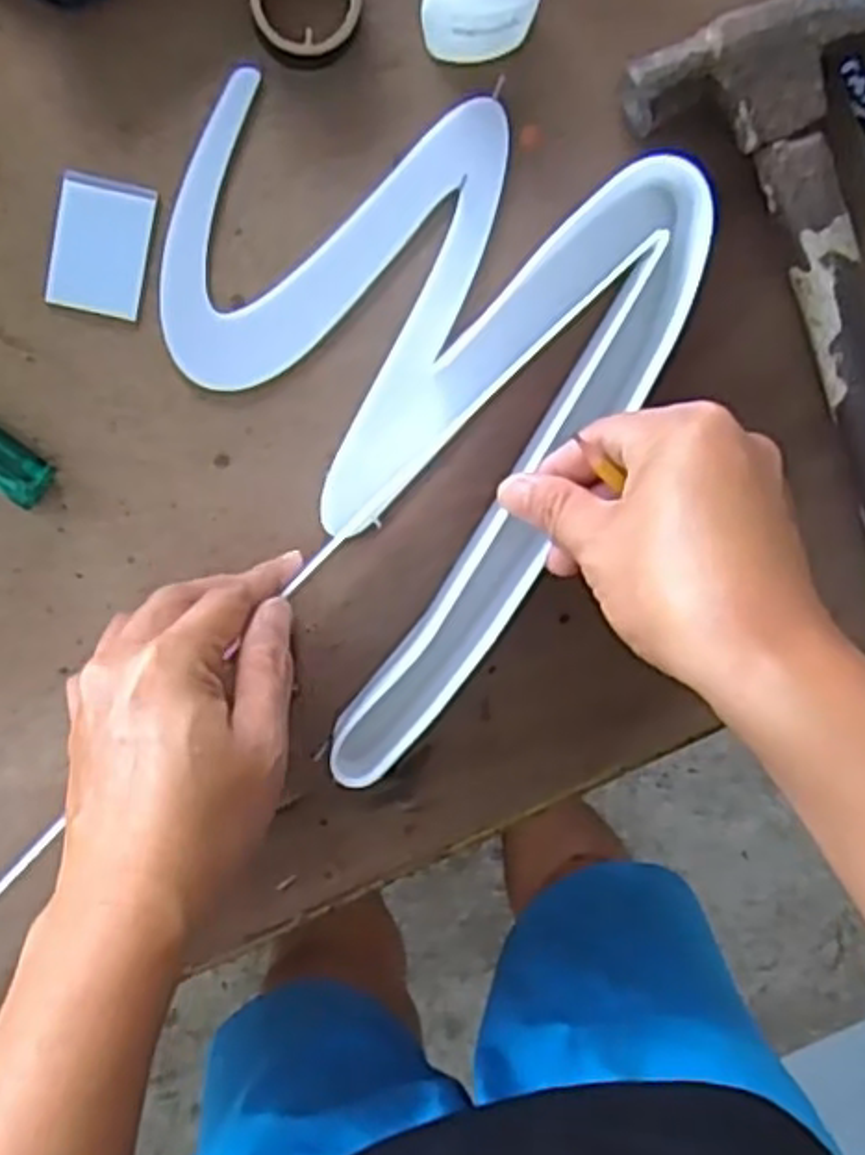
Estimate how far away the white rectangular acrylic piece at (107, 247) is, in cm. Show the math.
Endpoints: (111, 180), (88, 313)
Physical size: about 5.7 cm
Size in pixels = sqrt((111 - 88)^2 + (313 - 180)^2) = 135 px
Focal length: about 1070 px
Depth = focal length * physical size / size in pixels = 1070 * 5.7 / 135 = 45.2 cm
